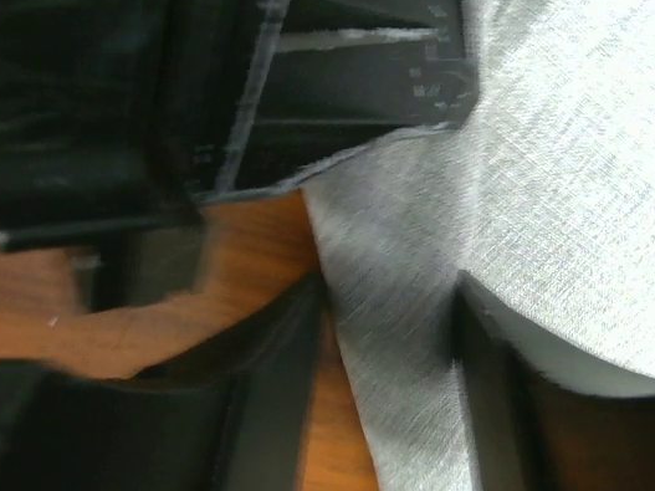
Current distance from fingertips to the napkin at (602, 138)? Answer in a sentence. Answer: The distance from the fingertips to the napkin at (602, 138) is 8.2 cm.
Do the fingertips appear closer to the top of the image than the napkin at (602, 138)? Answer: No.
